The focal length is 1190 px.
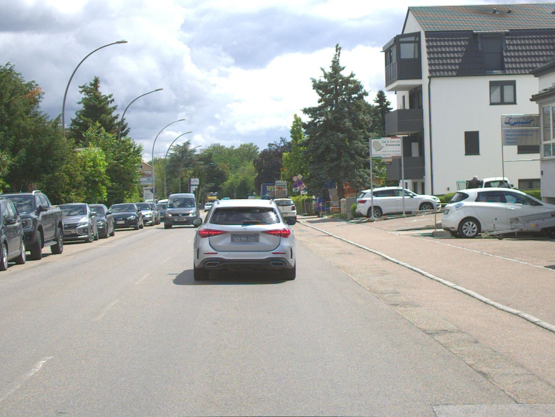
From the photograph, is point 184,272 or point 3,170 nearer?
point 184,272

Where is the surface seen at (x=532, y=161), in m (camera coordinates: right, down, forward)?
(14.47, -2.68, 67.57)

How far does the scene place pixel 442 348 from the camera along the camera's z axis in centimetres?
1163

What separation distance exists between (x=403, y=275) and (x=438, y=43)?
47.4 meters

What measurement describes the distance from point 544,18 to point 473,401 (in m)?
64.4

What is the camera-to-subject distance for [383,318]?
14.4m

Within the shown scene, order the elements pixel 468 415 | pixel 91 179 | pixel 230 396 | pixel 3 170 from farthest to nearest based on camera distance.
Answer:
pixel 91 179, pixel 3 170, pixel 230 396, pixel 468 415

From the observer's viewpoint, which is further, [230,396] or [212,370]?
[212,370]

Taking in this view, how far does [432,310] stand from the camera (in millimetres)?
15315

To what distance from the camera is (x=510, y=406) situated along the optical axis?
8496 millimetres

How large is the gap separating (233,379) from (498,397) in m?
2.25

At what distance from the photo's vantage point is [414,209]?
59.8 metres

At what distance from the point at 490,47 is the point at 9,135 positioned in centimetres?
3206

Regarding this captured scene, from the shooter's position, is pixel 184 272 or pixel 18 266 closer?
pixel 184 272

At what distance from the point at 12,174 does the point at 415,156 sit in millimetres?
22703

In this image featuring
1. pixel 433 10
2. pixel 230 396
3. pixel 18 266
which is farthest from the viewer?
pixel 433 10

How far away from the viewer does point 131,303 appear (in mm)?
16497

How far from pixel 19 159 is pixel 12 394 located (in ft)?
115

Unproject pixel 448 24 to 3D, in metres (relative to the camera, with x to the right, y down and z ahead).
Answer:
(9.95, -10.60, 69.24)

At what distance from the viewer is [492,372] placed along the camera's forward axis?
10.1m

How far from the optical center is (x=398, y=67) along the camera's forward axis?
74306mm

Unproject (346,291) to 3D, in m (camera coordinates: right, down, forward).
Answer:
(1.07, 1.27, 18.48)

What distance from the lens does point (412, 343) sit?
39.4 ft
